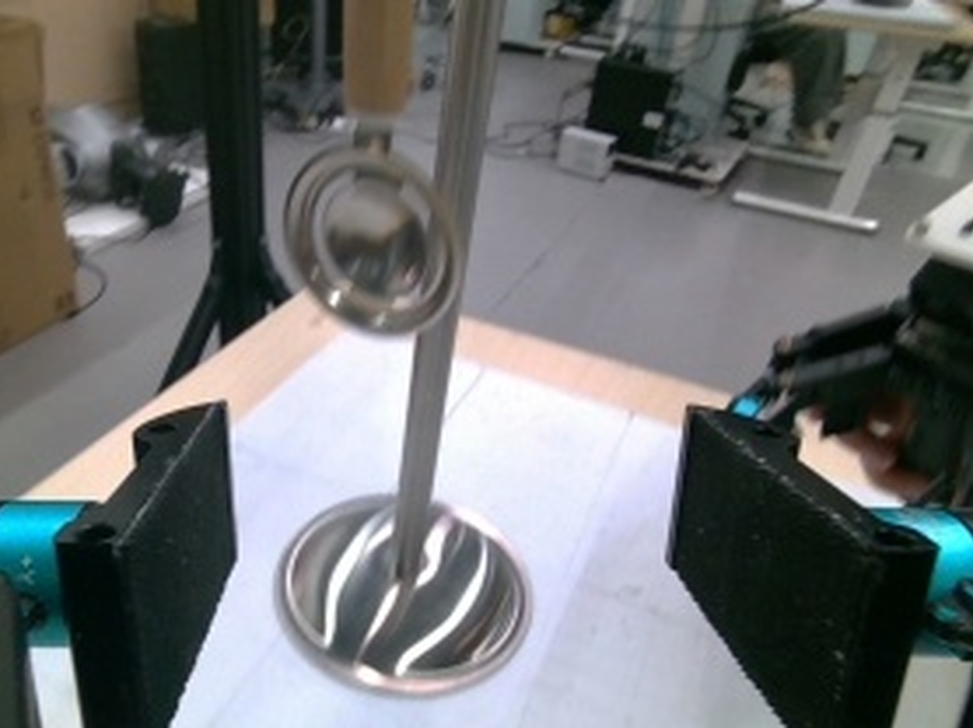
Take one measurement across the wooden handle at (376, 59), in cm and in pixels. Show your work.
True size ≈ 2.1 cm
Edges: (344, 59), (411, 59)
Apparent size = 411 - 344 = 67 px
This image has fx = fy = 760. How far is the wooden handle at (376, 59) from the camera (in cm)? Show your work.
Distance from the camera = focal length * true size / apparent size = 760 * 2.1 / 67 = 23.8 cm
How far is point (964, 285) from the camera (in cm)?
30.4
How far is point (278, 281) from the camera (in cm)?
153.5
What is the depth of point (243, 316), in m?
1.542
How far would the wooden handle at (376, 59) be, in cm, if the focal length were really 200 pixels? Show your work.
Distance from the camera = focal length * true size / apparent size = 200 * 2.1 / 67 = 6.3 cm
